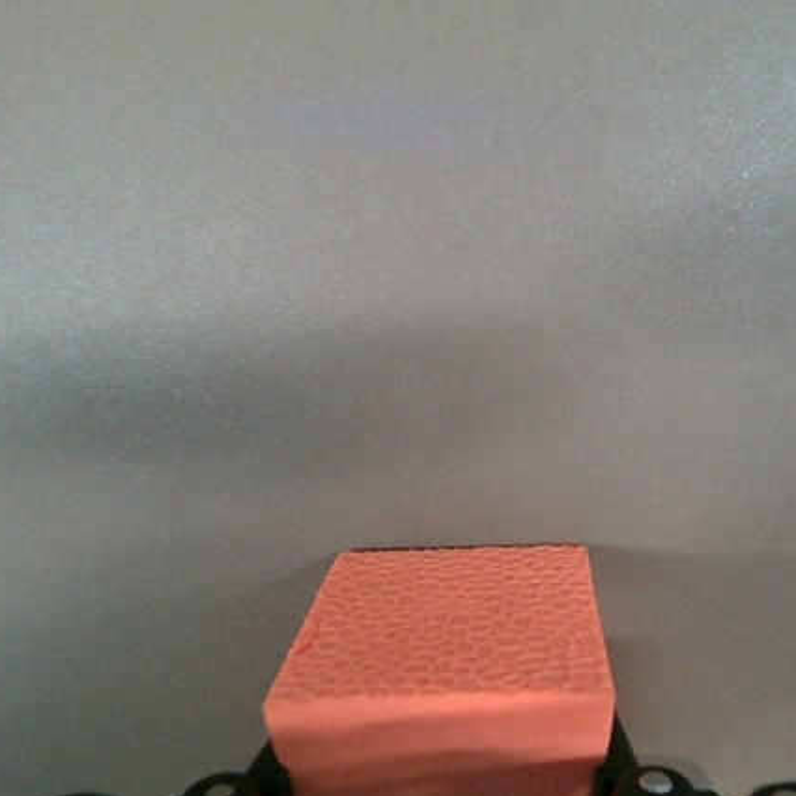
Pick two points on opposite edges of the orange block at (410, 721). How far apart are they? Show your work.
Physical span ≈ 5.5 cm
Edge pixels: (268, 721), (611, 721)
Span in the image = 611 − 268 = 343 px
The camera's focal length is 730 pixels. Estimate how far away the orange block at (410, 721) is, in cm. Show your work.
Distance = focal length × physical span / span in the image = 730 × 5.5 / 343 = 11.7 cm
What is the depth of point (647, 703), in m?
0.18
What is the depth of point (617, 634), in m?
0.17
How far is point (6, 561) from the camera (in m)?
0.17
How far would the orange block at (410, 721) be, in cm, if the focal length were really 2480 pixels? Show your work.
Distance = focal length × physical span / span in the image = 2480 × 5.5 / 343 = 39.8 cm
